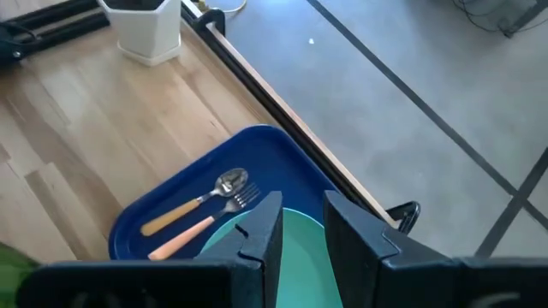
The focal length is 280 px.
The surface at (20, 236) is zero centimetres above the work surface.
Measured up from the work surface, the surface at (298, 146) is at two centimetres.
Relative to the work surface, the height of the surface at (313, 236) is two centimetres.
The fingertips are thirty-nine centimetres off the work surface.
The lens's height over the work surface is forty-nine centimetres.
